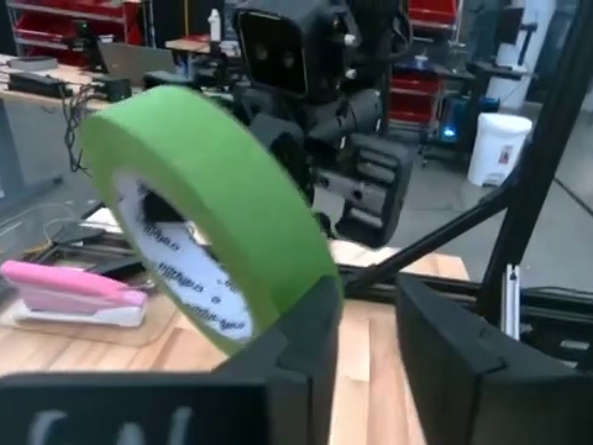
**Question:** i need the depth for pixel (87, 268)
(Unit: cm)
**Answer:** 69.1 centimetres.

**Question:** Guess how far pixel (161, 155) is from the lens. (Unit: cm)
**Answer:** Roughly 11.2 centimetres from the viewpoint.

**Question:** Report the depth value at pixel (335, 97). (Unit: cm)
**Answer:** Approximately 23.8 centimetres.

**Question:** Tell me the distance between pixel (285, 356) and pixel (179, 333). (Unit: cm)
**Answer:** The distance is about 56.0 centimetres.

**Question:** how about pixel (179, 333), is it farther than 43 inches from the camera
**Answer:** Nope.

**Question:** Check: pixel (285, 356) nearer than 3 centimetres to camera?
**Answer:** Nope.

